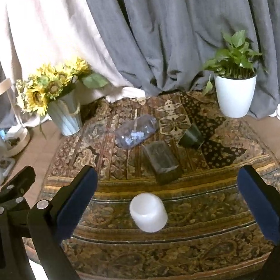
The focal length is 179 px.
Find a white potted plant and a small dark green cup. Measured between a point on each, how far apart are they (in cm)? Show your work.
White potted plant: at (234, 94), depth: about 51.3 cm
Small dark green cup: at (190, 136), depth: about 46.0 cm
Gap across the image: about 18.7 cm
Depth gap = 51.3 - 46.0 = 5.3 cm
Straight-line distance = sqrt(gap across the image^2 + depth gap^2) = sqrt(18.7^2 + 5.3^2) = 19.4 cm
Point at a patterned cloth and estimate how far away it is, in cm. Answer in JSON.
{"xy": [193, 250], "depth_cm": 25.7}
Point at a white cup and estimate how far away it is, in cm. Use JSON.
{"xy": [148, 211], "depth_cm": 28.2}
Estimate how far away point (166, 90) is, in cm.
69.5
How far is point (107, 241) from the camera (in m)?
0.283
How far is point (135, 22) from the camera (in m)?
0.520
